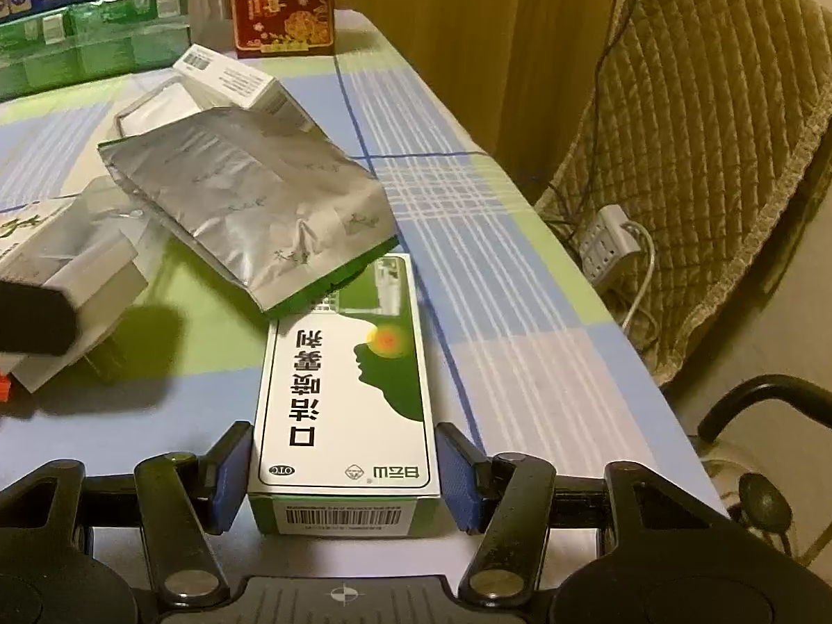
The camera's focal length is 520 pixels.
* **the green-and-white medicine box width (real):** 0.049 m
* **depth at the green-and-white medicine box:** 0.152 m
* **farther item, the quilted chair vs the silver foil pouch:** The quilted chair
